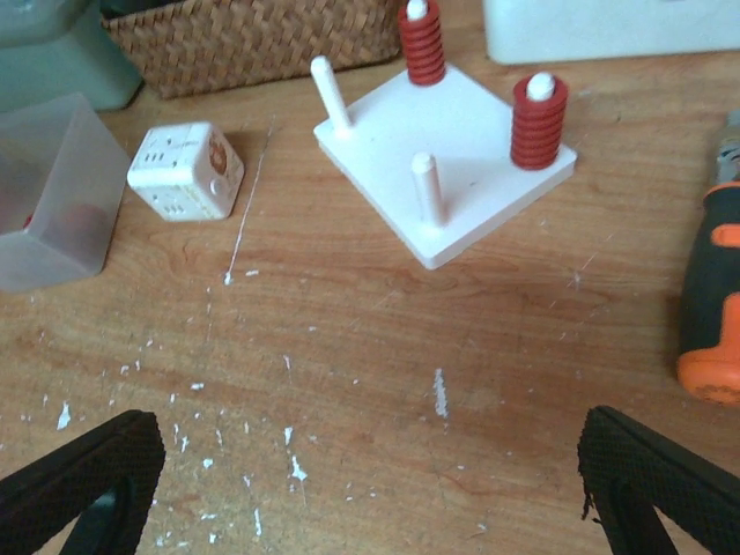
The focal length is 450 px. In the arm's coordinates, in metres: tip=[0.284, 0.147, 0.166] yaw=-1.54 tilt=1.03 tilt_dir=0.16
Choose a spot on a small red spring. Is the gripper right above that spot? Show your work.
Small red spring: pixel (422, 34)
Going straight down, the gripper lands at: (443, 496)
Gap right in the picture: about 0.016 m, ignoring height (the point only appears left of the landing spot because of the viewpoint)
Gap up in the picture: about 0.289 m
Picture right, in the arm's axes = (cos(yaw), sin(yaw)) = (cos(-1.54), sin(-1.54)) = (0.031, -1.000)
Picture up, in the arm's axes = (-sin(yaw), cos(yaw)) = (1.000, 0.031)
Move = gap right * picture right + gap up * picture up = 0.016 * (0.031, -1.000) + 0.289 * (1.000, 0.031) = (0.289, -0.007) m
New position = tip + move = (0.284, 0.147) + (0.289, -0.007) = (0.573, 0.140) m
Length of the move = sqrt(0.289^2 + (-0.007)^2) = 0.289 m
Lined up (within 0.02 m)? 0.289 >= 0.02, so no
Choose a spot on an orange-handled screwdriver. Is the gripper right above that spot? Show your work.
Orange-handled screwdriver: pixel (710, 297)
Going straight down, the gripper lands at: (443, 496)
Gap right in the picture: about 0.134 m
Gap up in the picture: about 0.078 m
Picture right, in the arm's axes = (cos(yaw), sin(yaw)) = (cos(-1.54), sin(-1.54)) = (0.031, -1.000)
Picture up, in the arm's axes = (-sin(yaw), cos(yaw)) = (1.000, 0.031)
Move = gap right * picture right + gap up * picture up = 0.134 * (0.031, -1.000) + 0.078 * (1.000, 0.031) = (0.082, -0.132) m
New position = tip + move = (0.284, 0.147) + (0.082, -0.132) = (0.366, 0.015) m
Length of the move = sqrt(0.082^2 + (-0.132)^2) = 0.155 m
Lined up (within 0.02 m)? 0.155 >= 0.02, so no
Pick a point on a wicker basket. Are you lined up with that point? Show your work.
Wicker basket: pixel (191, 46)
Going straight down, the gripper lands at: (443, 496)
Gap right in the picture: about -0.185 m
Gap up in the picture: about 0.354 m
Picture right, in the arm's axes = (cos(yaw), sin(yaw)) = (cos(-1.54), sin(-1.54)) = (0.031, -1.000)
Picture up, in the arm's axes = (-sin(yaw), cos(yaw)) = (1.000, 0.031)
Move = gap right * picture right + gap up * picture up = -0.185 * (0.031, -1.000) + 0.354 * (1.000, 0.031) = (0.348, 0.196) m
New position = tip + move = (0.284, 0.147) + (0.348, 0.196) = (0.632, 0.343) m
Length of the move = sqrt(0.348^2 + 0.196^2) = 0.399 m
Lined up (within 0.02 m)? 0.399 >= 0.02, so no
